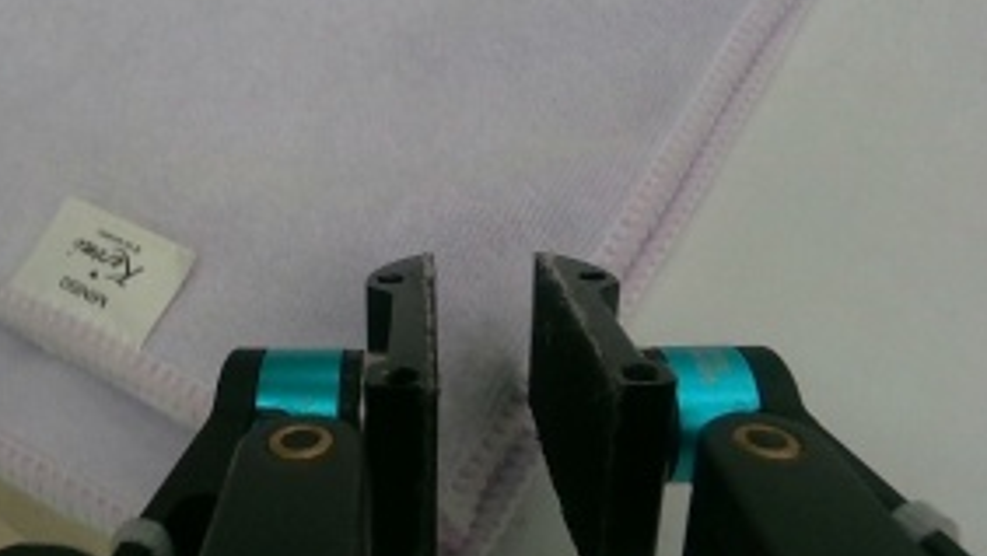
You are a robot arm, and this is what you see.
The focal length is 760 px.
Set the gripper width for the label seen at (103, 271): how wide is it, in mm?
About 21 mm
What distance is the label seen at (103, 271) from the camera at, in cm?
About 13.9 cm
